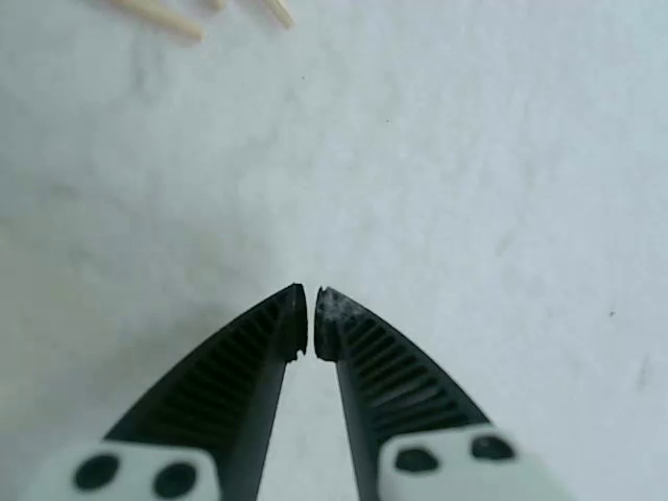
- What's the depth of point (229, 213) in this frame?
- Estimated at 16.5 centimeters.
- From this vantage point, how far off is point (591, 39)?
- I'd estimate 23.6 centimeters.
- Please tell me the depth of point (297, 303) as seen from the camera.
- 13.0 centimeters from the camera.
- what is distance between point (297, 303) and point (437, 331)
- My estimate is 9.2 centimeters.
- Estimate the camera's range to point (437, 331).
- Somewhere near 20.2 centimeters.
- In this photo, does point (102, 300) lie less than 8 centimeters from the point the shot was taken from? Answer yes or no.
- no
